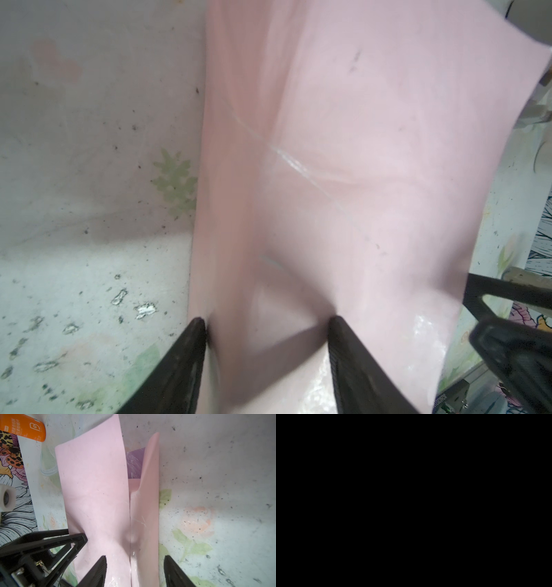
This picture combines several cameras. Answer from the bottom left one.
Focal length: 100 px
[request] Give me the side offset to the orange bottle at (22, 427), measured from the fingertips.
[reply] left by 0.293 metres
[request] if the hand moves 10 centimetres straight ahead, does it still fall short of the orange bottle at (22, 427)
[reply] yes
